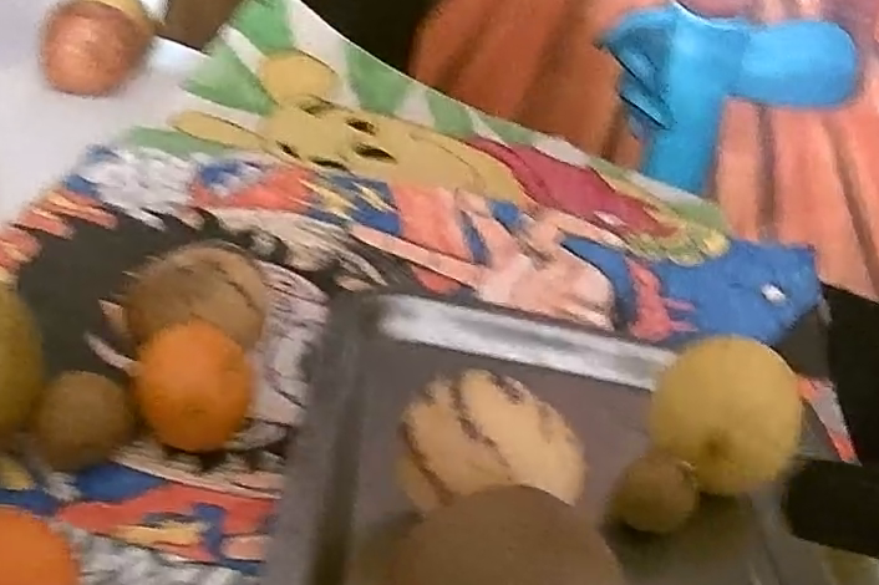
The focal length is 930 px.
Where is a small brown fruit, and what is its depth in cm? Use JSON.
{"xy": [656, 493], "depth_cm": 28.1}
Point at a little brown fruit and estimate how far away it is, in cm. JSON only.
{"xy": [84, 416], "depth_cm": 24.2}
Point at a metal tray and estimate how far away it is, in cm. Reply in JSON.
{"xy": [532, 335], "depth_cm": 37.1}
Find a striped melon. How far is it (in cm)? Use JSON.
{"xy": [488, 453], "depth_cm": 23.6}
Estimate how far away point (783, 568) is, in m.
0.287
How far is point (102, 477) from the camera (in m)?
0.250
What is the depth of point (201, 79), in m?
0.565
